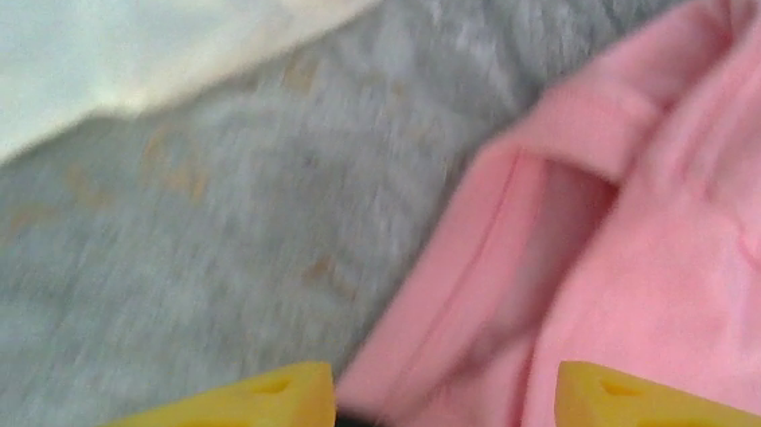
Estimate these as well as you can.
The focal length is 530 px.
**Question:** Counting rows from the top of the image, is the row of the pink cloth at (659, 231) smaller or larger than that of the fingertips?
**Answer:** smaller

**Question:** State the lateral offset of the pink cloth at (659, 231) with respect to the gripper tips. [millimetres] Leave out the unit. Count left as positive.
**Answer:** -57

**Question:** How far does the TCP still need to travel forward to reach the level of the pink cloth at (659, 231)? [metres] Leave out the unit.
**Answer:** 0.053

